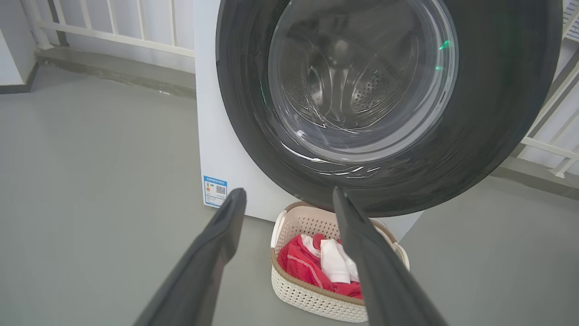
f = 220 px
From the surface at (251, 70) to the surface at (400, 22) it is 29 cm.
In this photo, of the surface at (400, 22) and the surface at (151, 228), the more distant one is the surface at (151, 228).
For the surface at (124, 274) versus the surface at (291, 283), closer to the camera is the surface at (291, 283).
